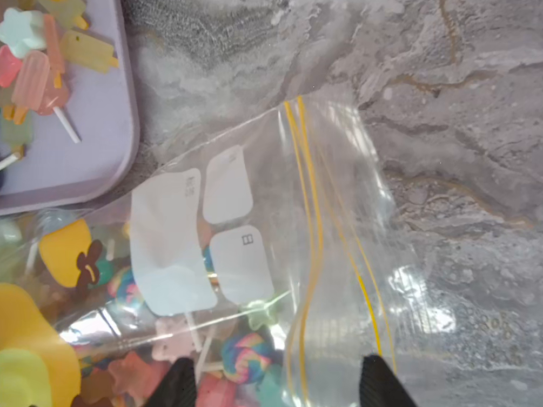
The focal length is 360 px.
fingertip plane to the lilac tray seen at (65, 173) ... 11.3 cm
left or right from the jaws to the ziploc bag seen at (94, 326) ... Left
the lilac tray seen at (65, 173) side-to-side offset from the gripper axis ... Left by 11.4 cm
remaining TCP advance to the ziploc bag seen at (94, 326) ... 4.6 cm
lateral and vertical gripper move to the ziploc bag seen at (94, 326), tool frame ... Left by 7.6 cm; down by 3.5 cm
